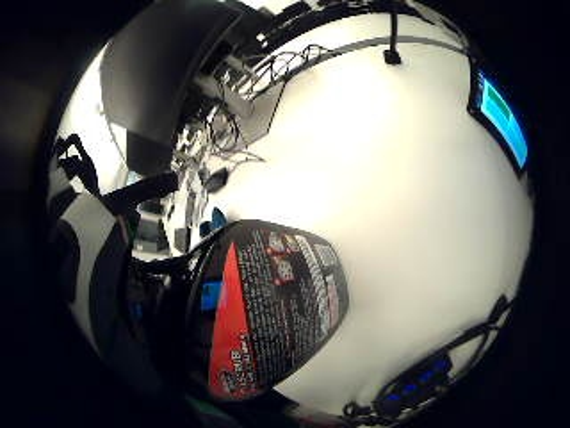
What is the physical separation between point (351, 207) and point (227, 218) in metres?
0.264

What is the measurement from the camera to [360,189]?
0.137 m

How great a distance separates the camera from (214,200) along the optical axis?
0.355 metres

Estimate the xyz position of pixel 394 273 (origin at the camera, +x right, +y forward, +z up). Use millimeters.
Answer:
(102, 99, -65)

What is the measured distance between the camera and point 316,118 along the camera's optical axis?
19.7 centimetres

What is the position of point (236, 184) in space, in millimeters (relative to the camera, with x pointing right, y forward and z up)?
(-122, 295, 50)

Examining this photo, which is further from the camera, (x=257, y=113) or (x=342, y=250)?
(x=257, y=113)

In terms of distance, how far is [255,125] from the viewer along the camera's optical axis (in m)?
0.295

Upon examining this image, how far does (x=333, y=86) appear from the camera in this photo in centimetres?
18.6

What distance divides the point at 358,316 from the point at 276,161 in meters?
0.251

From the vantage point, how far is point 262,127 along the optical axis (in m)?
0.275

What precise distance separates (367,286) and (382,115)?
207mm

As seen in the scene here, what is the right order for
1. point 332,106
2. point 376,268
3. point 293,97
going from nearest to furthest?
1. point 376,268
2. point 332,106
3. point 293,97

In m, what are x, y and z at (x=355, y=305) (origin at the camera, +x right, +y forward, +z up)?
(0.071, 0.114, -0.107)

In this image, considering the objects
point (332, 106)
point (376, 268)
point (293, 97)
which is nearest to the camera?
point (376, 268)

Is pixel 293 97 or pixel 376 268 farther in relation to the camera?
pixel 293 97

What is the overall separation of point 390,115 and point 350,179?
4.25 inches

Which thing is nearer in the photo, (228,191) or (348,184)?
(348,184)

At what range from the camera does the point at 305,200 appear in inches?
6.94

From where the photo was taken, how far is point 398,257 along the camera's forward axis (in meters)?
0.101

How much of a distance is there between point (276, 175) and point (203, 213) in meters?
0.321

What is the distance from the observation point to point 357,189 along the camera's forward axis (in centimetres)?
13.9

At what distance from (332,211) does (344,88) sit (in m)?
0.215
